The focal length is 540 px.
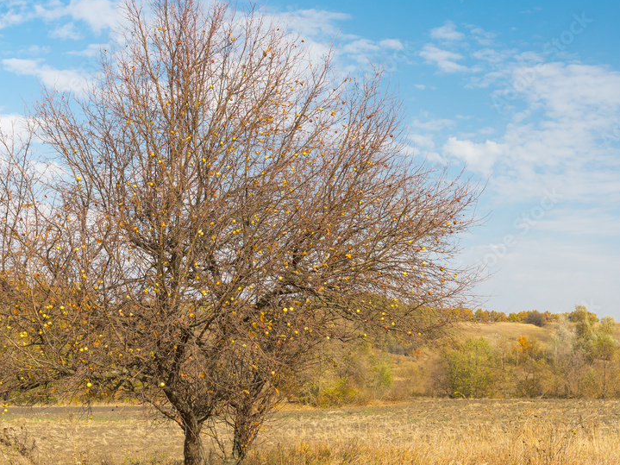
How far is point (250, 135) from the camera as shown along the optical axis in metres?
6.73

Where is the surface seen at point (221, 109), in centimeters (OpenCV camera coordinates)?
(-112, -155, 677)

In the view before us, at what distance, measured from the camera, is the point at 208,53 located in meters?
6.96

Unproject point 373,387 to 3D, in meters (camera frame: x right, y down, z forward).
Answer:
(4.59, 11.18, 38.96)

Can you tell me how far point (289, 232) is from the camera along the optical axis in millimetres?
6307

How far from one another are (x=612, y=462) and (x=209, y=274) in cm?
825

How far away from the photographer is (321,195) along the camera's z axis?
6.70 m

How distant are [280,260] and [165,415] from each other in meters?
2.50

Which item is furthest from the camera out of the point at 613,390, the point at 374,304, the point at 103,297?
the point at 613,390

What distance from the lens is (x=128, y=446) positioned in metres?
16.8

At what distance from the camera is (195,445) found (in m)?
7.16

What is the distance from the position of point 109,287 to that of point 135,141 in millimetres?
1795

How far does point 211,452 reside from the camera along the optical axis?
7.62 metres

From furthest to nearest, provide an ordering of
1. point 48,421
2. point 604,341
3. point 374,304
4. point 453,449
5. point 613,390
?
point 604,341, point 613,390, point 48,421, point 453,449, point 374,304

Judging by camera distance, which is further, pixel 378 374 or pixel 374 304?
pixel 378 374

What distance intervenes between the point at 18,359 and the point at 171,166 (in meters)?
2.75

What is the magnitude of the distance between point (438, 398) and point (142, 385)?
39.0m

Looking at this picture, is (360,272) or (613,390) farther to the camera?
(613,390)

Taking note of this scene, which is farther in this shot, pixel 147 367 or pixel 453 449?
pixel 453 449

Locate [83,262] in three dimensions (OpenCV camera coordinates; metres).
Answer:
(-2.45, 0.32, 5.80)

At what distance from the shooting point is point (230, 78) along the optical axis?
7070 mm

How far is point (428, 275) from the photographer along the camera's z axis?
7.52 metres

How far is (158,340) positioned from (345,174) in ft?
10.1
